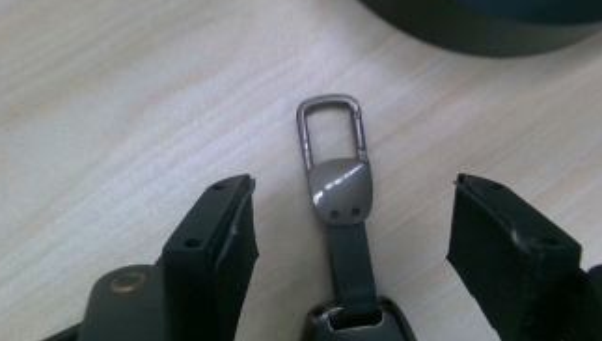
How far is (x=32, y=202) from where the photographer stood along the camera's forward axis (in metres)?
0.13

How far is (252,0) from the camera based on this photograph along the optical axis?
0.14 meters

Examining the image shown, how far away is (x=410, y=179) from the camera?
136mm

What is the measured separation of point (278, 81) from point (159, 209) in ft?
0.19

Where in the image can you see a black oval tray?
[515, 19]

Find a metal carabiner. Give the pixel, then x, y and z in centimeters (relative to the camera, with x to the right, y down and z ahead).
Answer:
(330, 127), at (1.0, -1.4, 13.6)

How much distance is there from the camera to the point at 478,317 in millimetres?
135

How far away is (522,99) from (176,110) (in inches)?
4.69

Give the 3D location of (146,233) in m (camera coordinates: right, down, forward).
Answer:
(-0.049, 0.020, 0.131)

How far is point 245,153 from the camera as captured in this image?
13.4 cm

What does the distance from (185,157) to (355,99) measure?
0.06m

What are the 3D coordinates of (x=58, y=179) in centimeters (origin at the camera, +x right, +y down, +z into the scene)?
(-7.7, 0.3, 13.1)

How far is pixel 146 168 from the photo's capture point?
13.2 centimetres

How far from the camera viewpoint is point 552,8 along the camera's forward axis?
0.14m

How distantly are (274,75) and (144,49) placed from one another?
0.04 metres

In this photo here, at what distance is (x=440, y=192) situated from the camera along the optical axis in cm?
13.7
